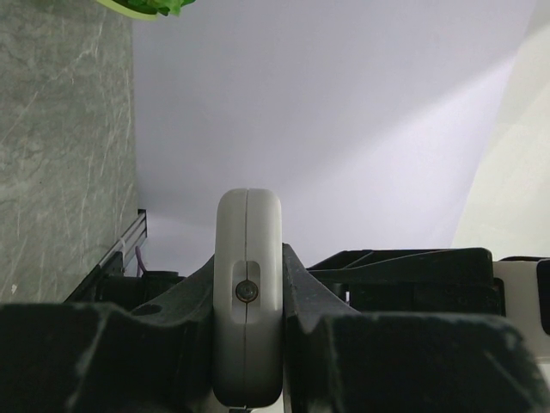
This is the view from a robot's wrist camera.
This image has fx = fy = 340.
1. Need depth of the remote control at <247, 233> from the camera. Give it in cm.
9.1 centimeters
2. Need depth of the point at <471, 70> from the camera. Give it in cm.
80.0 centimeters
3. Need depth of the point at <522, 269> from the camera. Give it in cm.
19.8 centimeters
4. Need depth of the point at <277, 144> from the camera. Give it in cm.
79.7 centimeters
